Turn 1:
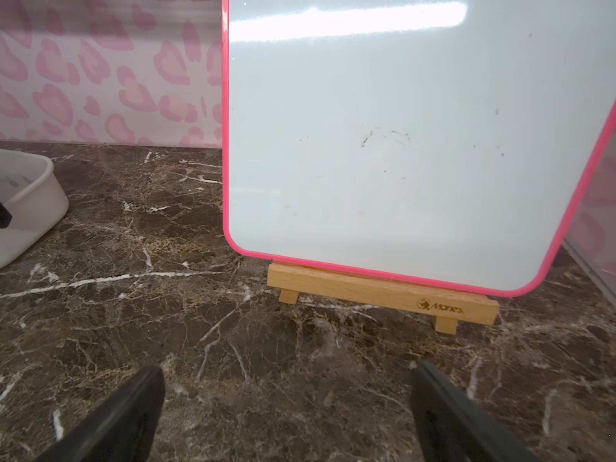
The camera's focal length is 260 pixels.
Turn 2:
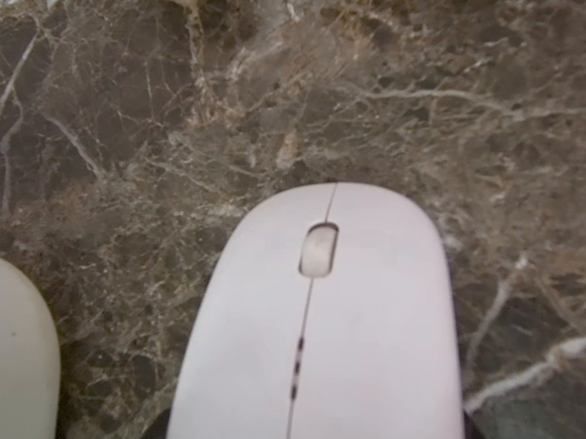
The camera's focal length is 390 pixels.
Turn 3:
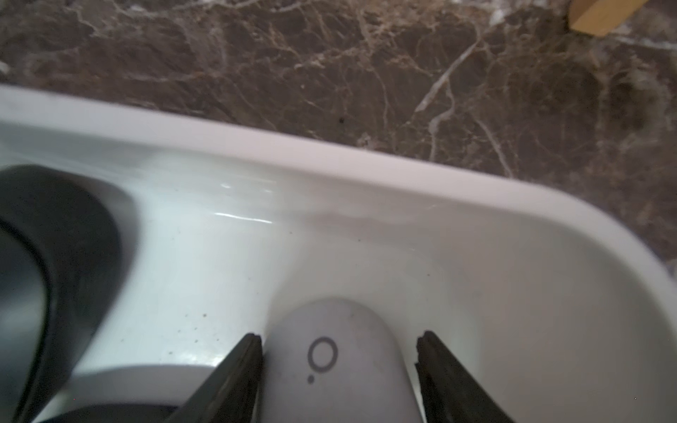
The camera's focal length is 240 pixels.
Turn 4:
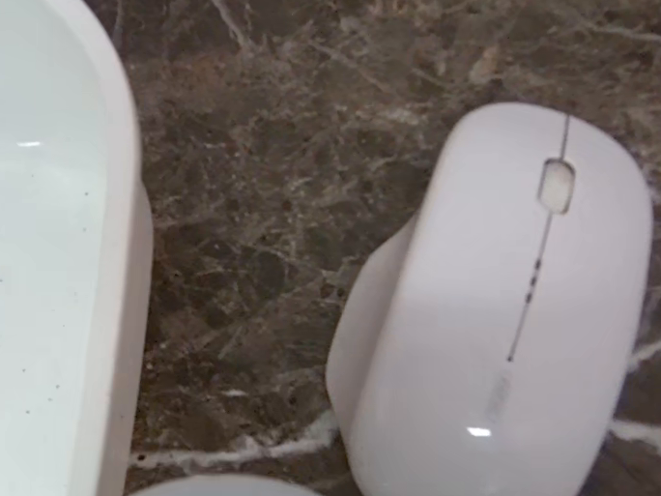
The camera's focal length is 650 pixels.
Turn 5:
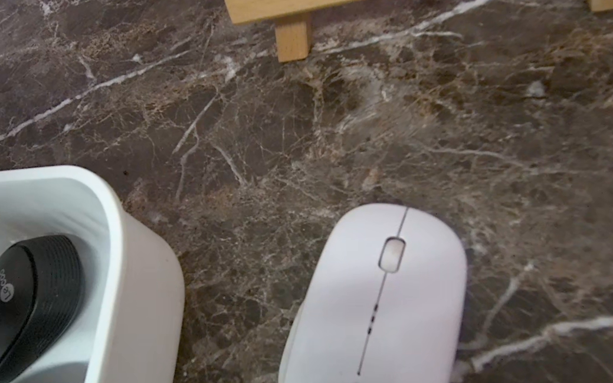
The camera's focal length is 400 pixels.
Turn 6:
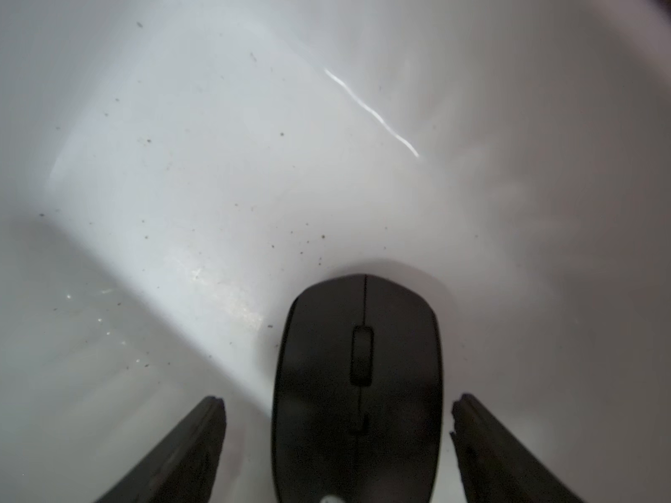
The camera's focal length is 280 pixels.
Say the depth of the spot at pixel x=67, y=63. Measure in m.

Roughly 0.109 metres from the viewpoint.

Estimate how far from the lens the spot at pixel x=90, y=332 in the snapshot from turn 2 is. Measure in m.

Looks like 0.142 metres.

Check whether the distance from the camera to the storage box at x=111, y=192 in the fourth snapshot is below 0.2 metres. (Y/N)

Y

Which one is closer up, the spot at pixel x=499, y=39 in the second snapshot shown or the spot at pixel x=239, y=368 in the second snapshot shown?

The spot at pixel x=239, y=368 in the second snapshot shown, it seems.

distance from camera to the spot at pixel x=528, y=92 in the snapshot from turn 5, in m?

That's 0.195 metres.

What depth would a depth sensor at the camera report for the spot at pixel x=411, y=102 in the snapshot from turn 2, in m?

Roughly 0.122 metres.

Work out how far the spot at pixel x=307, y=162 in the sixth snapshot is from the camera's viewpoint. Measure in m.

The spot at pixel x=307, y=162 in the sixth snapshot sits about 0.108 metres away.

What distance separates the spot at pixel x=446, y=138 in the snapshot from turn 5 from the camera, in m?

Close to 0.198 metres.

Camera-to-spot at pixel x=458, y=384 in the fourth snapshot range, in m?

Roughly 0.157 metres from the viewpoint.

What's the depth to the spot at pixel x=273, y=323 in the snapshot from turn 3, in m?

Looks like 0.106 metres.

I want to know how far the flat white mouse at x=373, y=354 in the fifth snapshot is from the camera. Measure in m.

Close to 0.139 metres.

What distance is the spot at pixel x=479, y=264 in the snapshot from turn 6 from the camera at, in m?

About 0.111 metres from the camera.

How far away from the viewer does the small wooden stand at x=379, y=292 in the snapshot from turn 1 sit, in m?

It's 0.229 metres away.

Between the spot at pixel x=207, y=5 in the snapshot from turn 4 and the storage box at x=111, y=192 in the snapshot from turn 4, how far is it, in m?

About 0.107 metres apart.

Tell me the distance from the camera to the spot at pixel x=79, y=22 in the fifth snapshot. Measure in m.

Estimated at 0.345 metres.

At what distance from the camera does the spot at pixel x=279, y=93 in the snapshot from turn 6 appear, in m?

The camera is 0.106 metres from the spot at pixel x=279, y=93 in the snapshot from turn 6.

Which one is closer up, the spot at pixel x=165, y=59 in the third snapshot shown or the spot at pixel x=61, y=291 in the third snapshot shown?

Going with the spot at pixel x=61, y=291 in the third snapshot shown.

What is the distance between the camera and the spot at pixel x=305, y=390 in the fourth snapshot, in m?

It's 0.187 metres away.

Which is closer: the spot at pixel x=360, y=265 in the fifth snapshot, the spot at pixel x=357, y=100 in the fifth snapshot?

The spot at pixel x=360, y=265 in the fifth snapshot is closer to the camera.

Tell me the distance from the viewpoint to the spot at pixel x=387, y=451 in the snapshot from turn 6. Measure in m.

The spot at pixel x=387, y=451 in the snapshot from turn 6 sits about 0.087 metres away.

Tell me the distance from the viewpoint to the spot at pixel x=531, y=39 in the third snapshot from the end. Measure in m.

Maybe 0.217 metres.

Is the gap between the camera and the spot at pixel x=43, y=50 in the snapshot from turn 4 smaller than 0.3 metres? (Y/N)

Y

